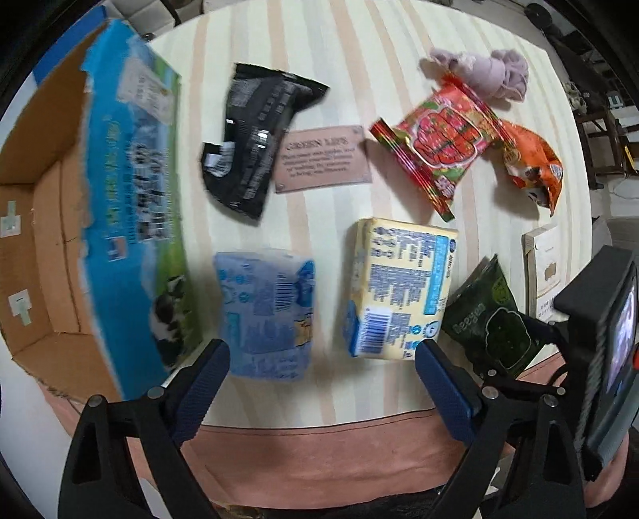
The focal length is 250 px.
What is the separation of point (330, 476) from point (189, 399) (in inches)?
10.95

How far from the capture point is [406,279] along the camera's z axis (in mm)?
157

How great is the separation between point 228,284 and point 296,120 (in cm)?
14.4

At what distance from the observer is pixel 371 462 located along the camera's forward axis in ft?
0.746

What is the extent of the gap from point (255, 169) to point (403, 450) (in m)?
0.336

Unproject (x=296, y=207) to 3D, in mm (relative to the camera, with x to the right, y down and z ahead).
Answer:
(-18, -51, 190)

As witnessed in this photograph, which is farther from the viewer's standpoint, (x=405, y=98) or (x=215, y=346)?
(x=405, y=98)

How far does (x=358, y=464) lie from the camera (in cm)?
22.8

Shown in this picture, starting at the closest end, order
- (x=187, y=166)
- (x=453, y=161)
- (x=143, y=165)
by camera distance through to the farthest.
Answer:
(x=143, y=165), (x=453, y=161), (x=187, y=166)

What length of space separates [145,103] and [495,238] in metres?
0.327

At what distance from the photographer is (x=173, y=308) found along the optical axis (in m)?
0.165

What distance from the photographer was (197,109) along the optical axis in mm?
174

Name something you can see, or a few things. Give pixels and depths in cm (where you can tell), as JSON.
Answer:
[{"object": "red snack bag", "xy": [443, 139], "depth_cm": 15.6}, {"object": "open cardboard box", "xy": [80, 207]}, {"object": "brown card", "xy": [323, 157], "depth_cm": 18.4}, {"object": "purple cloth", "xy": [491, 74]}, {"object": "blue tissue pack", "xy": [265, 313], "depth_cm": 17.2}, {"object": "black pouch", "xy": [255, 135], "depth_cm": 16.9}]

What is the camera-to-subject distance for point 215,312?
20.5 cm

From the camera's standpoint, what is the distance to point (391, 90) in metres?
0.171

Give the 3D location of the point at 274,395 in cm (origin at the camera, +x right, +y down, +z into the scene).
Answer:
(-4.4, 12.3, 21.9)

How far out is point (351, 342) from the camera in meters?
0.165

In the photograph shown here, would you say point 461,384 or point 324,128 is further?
point 324,128
